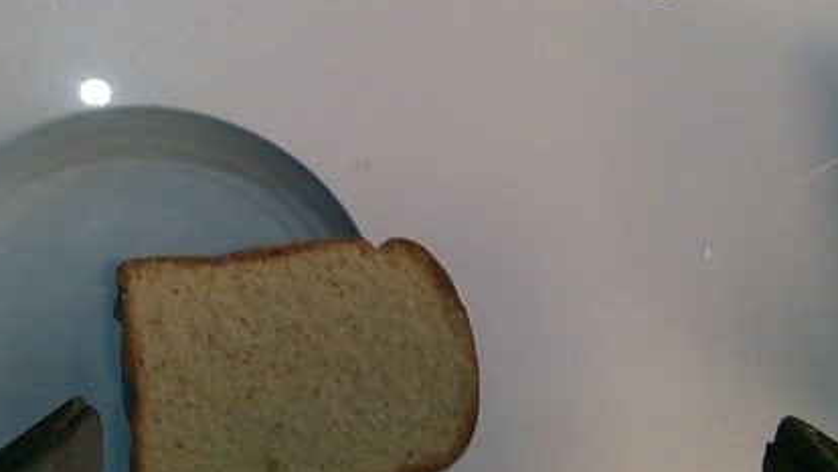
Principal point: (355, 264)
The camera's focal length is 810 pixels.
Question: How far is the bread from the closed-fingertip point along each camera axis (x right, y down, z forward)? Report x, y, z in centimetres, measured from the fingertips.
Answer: -2.9, 2.1, 21.5

